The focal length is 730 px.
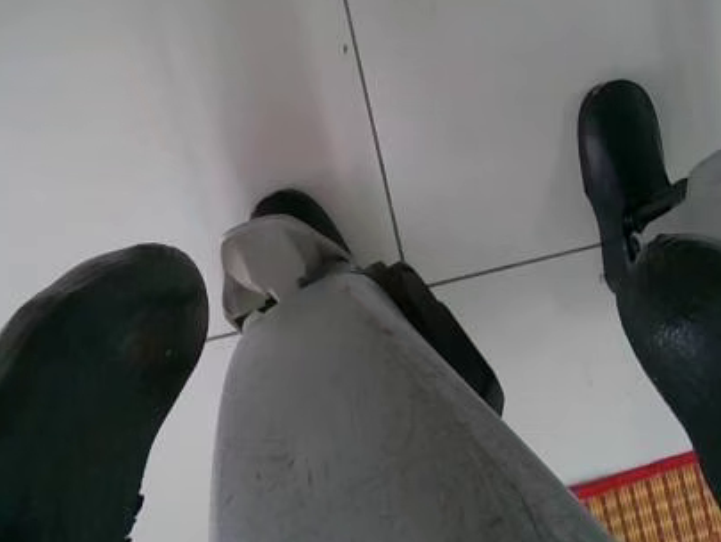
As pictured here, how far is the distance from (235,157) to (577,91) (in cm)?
29.0

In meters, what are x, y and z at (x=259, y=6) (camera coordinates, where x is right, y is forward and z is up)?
(-0.080, 0.561, 0.209)

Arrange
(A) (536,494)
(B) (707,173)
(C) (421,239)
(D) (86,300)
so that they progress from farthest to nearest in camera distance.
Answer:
(C) (421,239) → (B) (707,173) → (A) (536,494) → (D) (86,300)

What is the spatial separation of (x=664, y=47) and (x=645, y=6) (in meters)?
0.038

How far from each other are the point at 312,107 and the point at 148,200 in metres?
0.152

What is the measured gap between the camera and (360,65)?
0.582 meters

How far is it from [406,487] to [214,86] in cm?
50.0

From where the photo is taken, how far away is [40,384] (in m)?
0.067

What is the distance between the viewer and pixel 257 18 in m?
0.562

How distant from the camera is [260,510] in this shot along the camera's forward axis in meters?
0.131

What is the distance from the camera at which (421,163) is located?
23.60 inches

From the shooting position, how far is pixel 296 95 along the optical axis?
0.578 m

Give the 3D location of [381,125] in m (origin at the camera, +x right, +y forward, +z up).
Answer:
(0.018, 0.590, 0.120)

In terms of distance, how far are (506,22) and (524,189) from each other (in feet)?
0.458

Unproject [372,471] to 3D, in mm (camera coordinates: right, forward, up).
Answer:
(2, 127, -34)

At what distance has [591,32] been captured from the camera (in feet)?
1.941

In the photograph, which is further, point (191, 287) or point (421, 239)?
point (421, 239)

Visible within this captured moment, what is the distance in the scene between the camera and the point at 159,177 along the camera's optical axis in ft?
1.898

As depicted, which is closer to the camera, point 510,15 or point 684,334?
point 684,334

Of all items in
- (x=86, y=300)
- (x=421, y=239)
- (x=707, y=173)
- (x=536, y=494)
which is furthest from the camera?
(x=421, y=239)

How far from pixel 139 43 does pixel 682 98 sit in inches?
17.83

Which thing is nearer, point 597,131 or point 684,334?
point 684,334

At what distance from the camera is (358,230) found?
60.5 centimetres
